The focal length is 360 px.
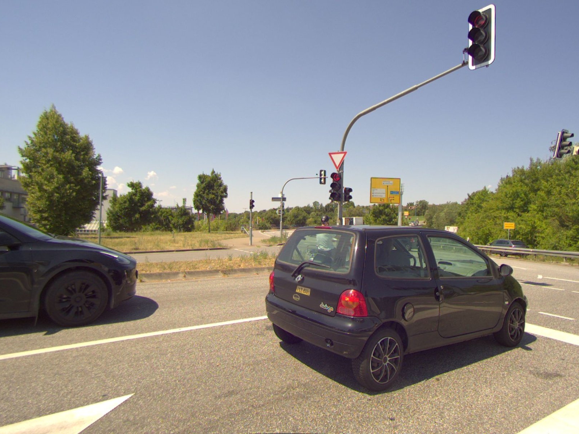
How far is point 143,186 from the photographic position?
140 feet

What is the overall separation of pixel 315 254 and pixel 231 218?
67.6 m

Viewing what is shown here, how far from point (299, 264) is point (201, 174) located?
4382cm

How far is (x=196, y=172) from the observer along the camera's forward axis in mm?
45474

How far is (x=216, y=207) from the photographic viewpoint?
45.2 meters

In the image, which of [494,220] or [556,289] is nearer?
[556,289]

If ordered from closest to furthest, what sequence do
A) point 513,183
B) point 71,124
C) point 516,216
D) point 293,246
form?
1. point 293,246
2. point 71,124
3. point 516,216
4. point 513,183

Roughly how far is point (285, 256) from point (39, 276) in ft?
10.2

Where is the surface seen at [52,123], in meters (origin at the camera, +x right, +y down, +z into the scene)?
(-15.15, -5.76, 22.77)

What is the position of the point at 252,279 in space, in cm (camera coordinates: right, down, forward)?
(-88, 142, 842)

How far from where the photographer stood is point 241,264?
9797mm

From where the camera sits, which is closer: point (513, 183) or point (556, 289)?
point (556, 289)

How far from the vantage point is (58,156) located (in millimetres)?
22615

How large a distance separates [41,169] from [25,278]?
24.5 meters

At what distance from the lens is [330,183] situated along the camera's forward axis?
1460cm

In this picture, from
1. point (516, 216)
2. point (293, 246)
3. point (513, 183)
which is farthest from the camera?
point (513, 183)

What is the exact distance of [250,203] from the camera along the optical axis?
75.5 feet

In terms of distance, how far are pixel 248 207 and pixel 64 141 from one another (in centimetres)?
1264

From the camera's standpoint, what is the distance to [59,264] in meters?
4.48

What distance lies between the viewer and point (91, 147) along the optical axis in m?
24.4

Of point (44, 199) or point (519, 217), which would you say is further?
point (519, 217)

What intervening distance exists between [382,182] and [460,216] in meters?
25.9

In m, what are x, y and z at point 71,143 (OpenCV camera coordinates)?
(-14.55, -4.71, 23.70)
